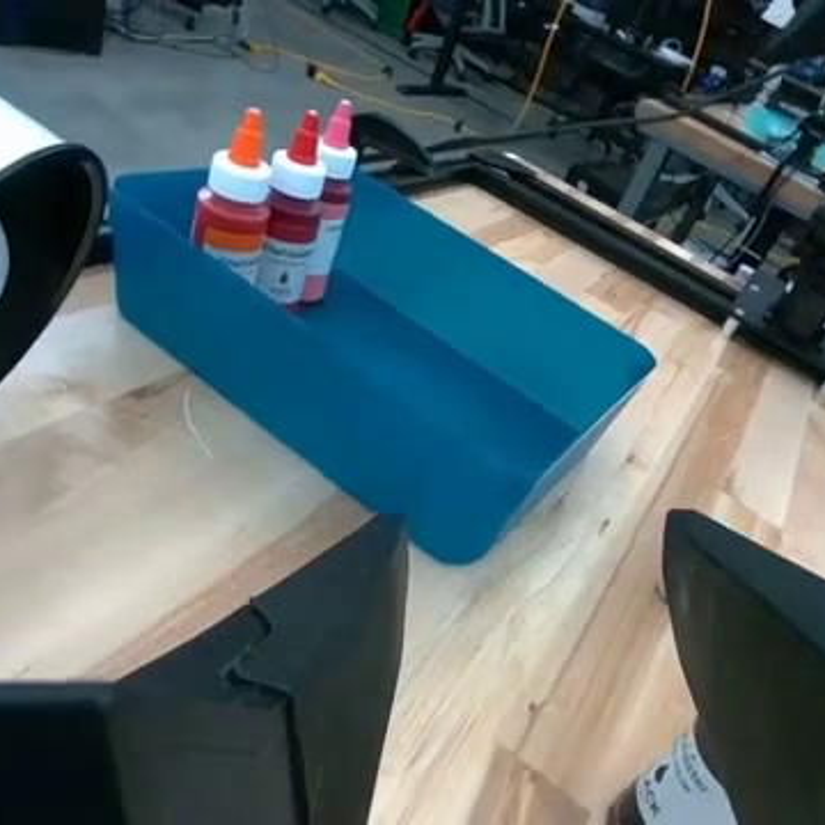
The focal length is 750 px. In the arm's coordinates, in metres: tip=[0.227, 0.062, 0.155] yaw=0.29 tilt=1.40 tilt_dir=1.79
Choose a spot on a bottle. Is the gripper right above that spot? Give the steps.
Bottle: at (228, 232)
Where the gripper would land: below the picture
Offset right in the picture ≈ -0.108 m
Offset up in the picture ≈ 0.265 m
Picture right, in the arm's axes = (cos(yaw), sin(yaw)) = (cos(0.29), sin(0.29)) = (0.958, 0.286)
Picture up, in the arm's axes = (-sin(yaw), cos(yaw)) = (-0.286, 0.958)
Move = offset right × picture right + offset up × picture up = -0.108 × (0.958, 0.286) + 0.265 × (-0.286, 0.958) = (-0.179, 0.223) m
New position = tip + move = (0.227, 0.062) + (-0.179, 0.223) = (0.048, 0.285) m
Length of the move = √((-0.179)² + 0.223²) = 0.286 m
Lined up (within 0.02 m)? 0.286 ≥ 0.02, so no
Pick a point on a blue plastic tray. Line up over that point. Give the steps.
Blue plastic tray: at (441, 386)
Where the gripper would land: below the picture
Offset right in the picture ≈ 0.024 m
Offset up in the picture ≈ 0.313 m
Picture right, in the arm's axes = (cos(yaw), sin(yaw)) = (cos(0.29), sin(0.29)) = (0.958, 0.286)
Picture up, in the arm's axes = (-sin(yaw), cos(yaw)) = (-0.286, 0.958)
Move = offset right × picture right + offset up × picture up = 0.024 × (0.958, 0.286) + 0.313 × (-0.286, 0.958) = (-0.067, 0.307) m
New position = tip + move = (0.227, 0.062) + (-0.067, 0.307) = (0.160, 0.369) m
Length of the move = √((-0.067)² + 0.307²) = 0.314 m
Lined up before moving (within 0.02 m)? 0.314 ≥ 0.02, so no
